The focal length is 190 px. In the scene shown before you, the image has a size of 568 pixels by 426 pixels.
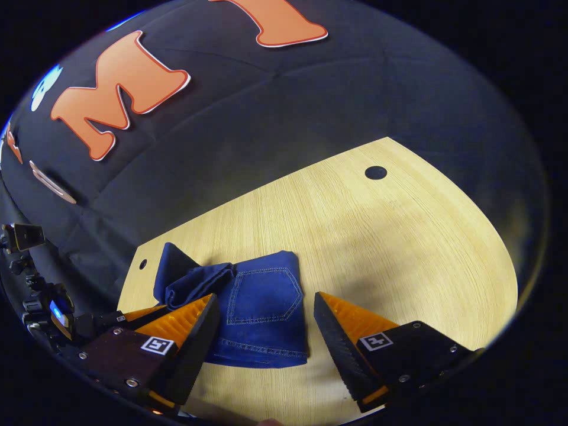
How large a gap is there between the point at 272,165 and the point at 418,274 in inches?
16.94

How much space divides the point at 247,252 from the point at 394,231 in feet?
0.966

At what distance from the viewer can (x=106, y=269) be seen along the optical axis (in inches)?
23.15

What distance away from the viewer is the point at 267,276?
0.865ft

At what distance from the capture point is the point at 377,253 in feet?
0.880

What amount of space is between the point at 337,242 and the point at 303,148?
28.5 cm

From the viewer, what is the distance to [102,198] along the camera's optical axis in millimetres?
392

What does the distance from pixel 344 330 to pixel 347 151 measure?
505 millimetres

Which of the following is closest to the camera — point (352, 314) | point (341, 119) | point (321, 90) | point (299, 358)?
point (352, 314)

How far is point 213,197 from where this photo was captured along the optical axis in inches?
20.93

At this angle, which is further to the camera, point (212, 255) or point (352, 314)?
point (212, 255)

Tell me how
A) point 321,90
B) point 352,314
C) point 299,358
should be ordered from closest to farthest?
point 352,314 → point 299,358 → point 321,90

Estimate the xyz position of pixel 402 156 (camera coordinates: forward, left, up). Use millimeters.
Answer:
(397, -310, 164)

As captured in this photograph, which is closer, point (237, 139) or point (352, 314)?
point (352, 314)

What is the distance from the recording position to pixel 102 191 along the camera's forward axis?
372mm

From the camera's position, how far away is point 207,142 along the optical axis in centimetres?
38.1

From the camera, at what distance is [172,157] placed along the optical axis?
1.251 feet

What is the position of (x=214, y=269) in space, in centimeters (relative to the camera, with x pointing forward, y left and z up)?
(29.7, 11.9, -11.2)

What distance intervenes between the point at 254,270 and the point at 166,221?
0.470m

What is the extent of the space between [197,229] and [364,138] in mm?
586

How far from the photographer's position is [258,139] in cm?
40.8

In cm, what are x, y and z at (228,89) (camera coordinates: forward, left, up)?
(28.5, 9.9, 28.0)
